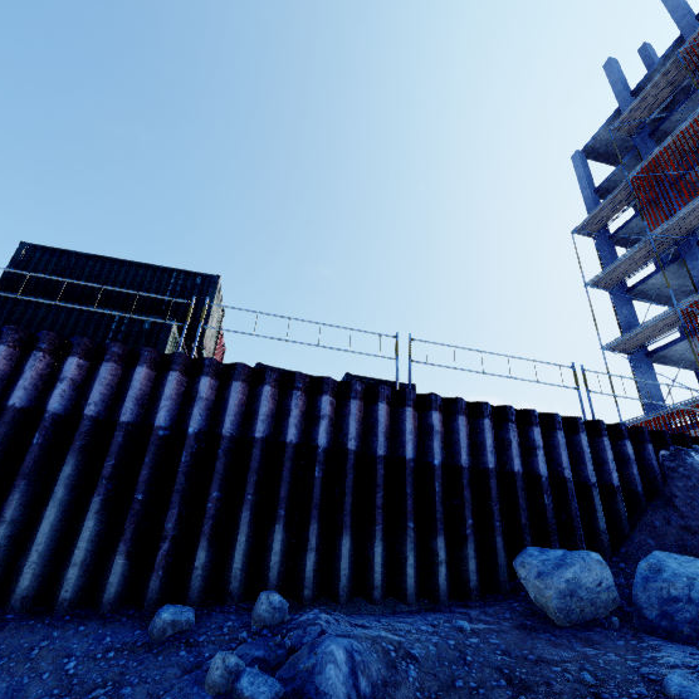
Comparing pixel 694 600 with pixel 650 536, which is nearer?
pixel 694 600

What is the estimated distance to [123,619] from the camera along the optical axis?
475 centimetres

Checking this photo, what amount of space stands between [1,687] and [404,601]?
459cm

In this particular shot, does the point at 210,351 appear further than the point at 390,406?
Yes

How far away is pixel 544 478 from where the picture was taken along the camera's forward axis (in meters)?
7.19

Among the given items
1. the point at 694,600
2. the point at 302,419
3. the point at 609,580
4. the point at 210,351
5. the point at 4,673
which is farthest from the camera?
the point at 210,351

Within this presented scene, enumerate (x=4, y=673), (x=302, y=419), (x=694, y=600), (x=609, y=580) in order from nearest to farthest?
(x=4, y=673) → (x=694, y=600) → (x=609, y=580) → (x=302, y=419)

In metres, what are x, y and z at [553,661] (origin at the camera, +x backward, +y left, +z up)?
(-4.21, -2.09, -3.23)

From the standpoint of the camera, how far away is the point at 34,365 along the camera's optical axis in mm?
5874

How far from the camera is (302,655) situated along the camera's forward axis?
406 centimetres

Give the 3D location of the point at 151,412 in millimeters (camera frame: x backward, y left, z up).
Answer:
(-6097, 3071, -991)

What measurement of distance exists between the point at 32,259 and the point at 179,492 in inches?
427

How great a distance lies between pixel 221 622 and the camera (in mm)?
4766

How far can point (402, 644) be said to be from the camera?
4.43m

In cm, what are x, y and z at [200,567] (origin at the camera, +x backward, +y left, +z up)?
(-529, 200, -292)

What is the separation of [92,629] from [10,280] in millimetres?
11292

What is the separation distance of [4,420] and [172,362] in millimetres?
2325

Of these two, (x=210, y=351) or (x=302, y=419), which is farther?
(x=210, y=351)

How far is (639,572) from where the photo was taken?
5183 mm

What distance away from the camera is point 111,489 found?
5476mm

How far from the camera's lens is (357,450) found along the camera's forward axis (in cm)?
663

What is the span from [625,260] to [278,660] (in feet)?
78.3

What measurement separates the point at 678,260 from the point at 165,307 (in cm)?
2357
